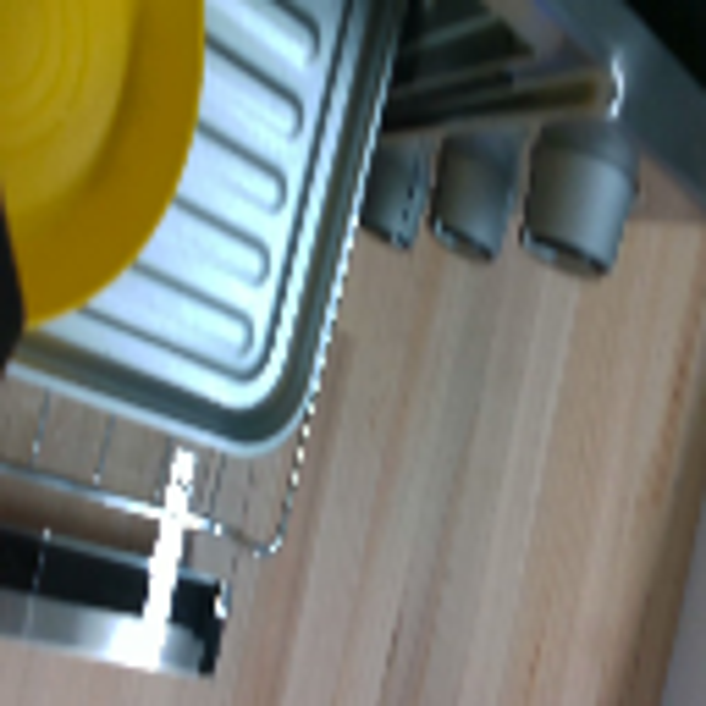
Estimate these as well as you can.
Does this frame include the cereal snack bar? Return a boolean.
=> false
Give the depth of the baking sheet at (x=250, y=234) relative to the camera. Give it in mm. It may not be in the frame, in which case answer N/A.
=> about 264 millimeters
